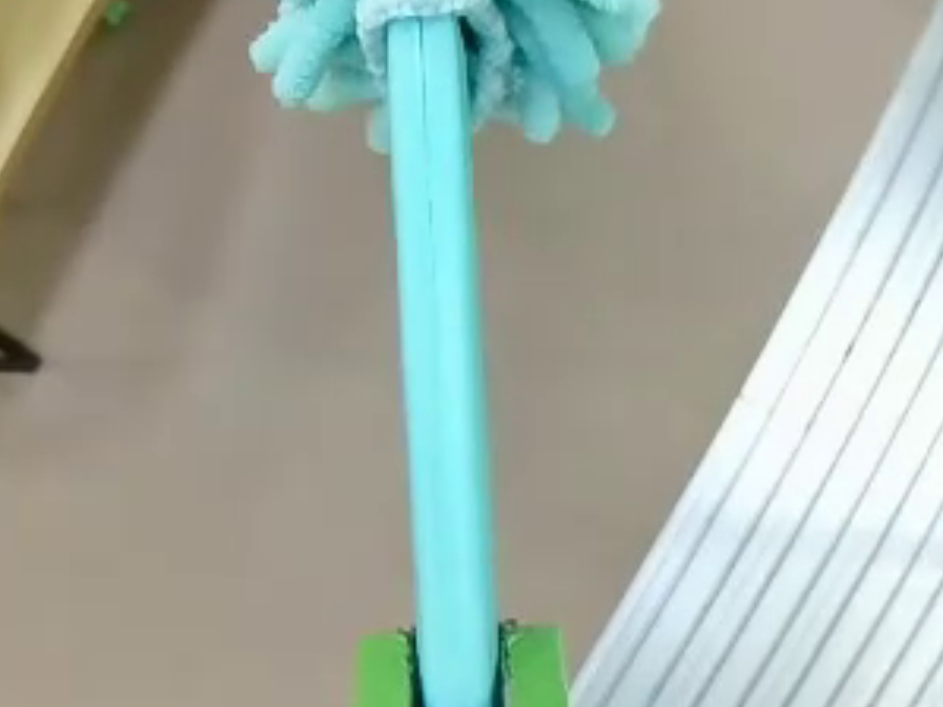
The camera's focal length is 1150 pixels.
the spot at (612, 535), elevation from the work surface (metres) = 0.000
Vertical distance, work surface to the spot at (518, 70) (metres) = 0.544
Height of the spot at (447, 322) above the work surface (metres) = 0.559
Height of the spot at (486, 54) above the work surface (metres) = 0.550
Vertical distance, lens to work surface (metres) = 0.689
